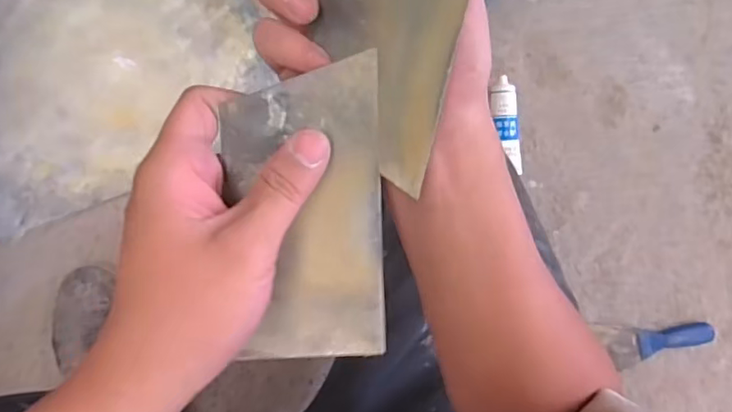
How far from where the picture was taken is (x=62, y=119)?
31.47 inches

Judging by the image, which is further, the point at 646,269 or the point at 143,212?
the point at 646,269

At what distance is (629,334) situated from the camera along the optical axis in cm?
91.3

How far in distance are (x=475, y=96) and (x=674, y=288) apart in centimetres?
83.8

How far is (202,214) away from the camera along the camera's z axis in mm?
235

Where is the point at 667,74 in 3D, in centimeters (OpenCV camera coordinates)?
(51.0, -22.3, 95.8)

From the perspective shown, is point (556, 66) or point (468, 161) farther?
point (556, 66)

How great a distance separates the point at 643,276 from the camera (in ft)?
3.051

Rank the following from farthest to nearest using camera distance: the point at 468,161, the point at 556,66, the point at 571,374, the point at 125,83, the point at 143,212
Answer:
the point at 556,66 > the point at 125,83 > the point at 571,374 > the point at 468,161 > the point at 143,212

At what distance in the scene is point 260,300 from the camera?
23.9 cm

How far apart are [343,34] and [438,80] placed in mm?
52

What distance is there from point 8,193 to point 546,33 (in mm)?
833

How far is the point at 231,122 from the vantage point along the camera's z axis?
0.868 feet

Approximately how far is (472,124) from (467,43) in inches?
1.62

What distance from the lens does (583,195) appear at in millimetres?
922

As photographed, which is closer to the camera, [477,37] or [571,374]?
[477,37]

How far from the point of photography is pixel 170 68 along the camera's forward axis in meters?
0.827

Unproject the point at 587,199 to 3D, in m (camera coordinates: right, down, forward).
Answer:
(0.361, -0.010, 0.923)

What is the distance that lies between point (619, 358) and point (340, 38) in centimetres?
83.9

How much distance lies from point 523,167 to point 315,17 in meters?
0.684

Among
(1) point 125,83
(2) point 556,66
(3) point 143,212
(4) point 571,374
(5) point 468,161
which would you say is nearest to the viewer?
(3) point 143,212

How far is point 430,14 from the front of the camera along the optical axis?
0.823 ft

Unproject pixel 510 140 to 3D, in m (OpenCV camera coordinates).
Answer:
(0.223, -0.101, 0.877)
